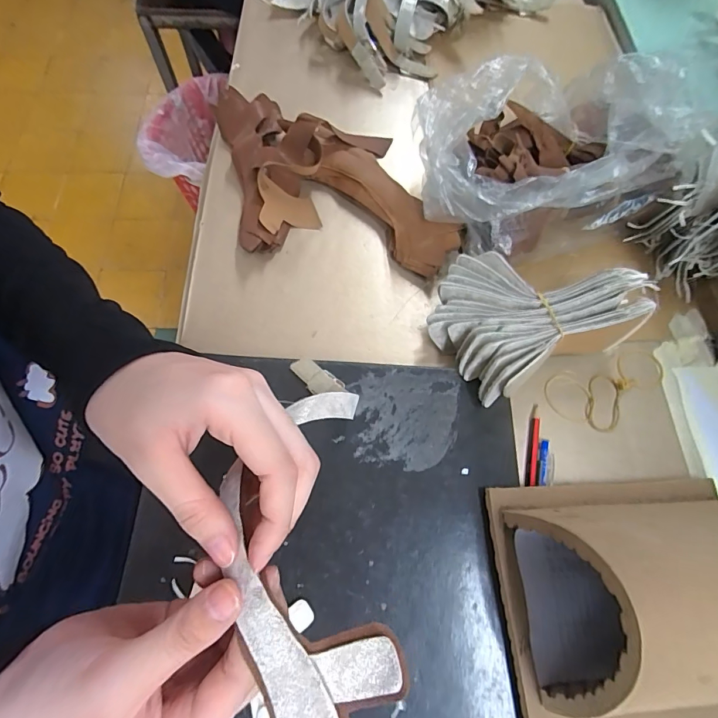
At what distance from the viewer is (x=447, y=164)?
394 millimetres

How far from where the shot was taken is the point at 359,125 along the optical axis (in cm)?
49.9

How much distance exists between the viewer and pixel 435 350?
40.0cm

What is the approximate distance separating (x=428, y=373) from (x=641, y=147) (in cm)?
31.4

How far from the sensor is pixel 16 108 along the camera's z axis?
1.436m

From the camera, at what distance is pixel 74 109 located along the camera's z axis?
1.396 metres

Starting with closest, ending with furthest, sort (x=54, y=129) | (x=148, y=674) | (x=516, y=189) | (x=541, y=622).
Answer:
(x=148, y=674), (x=541, y=622), (x=516, y=189), (x=54, y=129)

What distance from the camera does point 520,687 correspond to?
27.5 cm

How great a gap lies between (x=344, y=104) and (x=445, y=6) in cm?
18.4

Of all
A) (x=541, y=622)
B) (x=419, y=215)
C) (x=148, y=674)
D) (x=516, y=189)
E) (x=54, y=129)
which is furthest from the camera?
(x=54, y=129)

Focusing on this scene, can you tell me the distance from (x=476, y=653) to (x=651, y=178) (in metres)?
0.448

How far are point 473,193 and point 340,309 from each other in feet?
0.541

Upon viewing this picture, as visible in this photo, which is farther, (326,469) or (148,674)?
(326,469)

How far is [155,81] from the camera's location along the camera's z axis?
1.435 m

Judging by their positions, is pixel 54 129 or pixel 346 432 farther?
pixel 54 129

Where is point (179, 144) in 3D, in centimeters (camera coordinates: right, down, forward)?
(-44.8, -53.6, 103.1)

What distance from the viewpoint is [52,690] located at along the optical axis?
0.156m

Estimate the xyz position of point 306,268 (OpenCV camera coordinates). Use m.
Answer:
(-0.055, -0.094, 0.430)

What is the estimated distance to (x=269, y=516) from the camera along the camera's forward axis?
0.555 feet

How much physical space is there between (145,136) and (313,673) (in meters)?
1.104

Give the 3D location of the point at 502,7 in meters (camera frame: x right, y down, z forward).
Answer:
(0.199, -0.487, 0.572)

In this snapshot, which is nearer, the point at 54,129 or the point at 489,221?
the point at 489,221

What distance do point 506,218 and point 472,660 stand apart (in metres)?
0.366
